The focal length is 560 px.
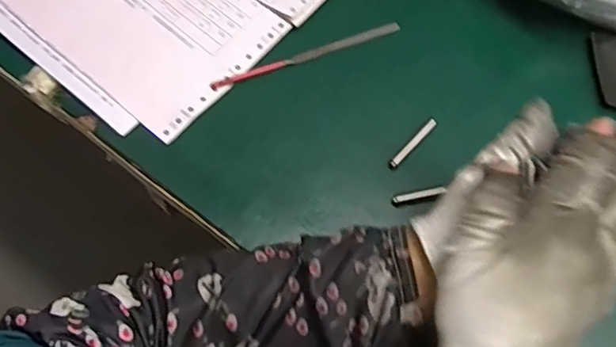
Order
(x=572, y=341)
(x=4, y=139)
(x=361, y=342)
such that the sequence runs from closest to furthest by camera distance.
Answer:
(x=572, y=341), (x=361, y=342), (x=4, y=139)

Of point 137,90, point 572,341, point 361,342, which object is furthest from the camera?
point 137,90

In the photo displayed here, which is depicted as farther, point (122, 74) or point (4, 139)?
point (4, 139)

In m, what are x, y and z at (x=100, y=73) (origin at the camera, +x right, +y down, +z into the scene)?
(-0.157, -0.076, 0.422)

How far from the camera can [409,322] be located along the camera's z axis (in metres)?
0.299

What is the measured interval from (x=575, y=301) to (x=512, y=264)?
0.037m

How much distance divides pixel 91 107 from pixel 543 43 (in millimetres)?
366

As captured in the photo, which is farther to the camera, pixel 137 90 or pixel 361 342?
pixel 137 90

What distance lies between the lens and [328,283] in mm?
296

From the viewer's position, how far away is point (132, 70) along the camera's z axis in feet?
1.379

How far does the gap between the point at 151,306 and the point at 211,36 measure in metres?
0.225

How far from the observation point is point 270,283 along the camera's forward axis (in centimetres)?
30.9

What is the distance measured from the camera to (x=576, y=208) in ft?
0.887

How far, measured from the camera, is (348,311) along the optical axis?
0.971 feet

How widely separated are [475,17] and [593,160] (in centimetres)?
23.1

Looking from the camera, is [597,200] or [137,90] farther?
[137,90]

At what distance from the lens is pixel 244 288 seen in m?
0.307

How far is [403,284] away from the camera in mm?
295

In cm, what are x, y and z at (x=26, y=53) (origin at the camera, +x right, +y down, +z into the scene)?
(-21.2, -9.0, 41.9)

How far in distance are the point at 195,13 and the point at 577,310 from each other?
34.4cm

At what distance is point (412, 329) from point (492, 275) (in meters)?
0.067

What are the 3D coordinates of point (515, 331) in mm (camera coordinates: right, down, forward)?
(93, 71, 248)

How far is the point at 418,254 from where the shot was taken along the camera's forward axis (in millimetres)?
299
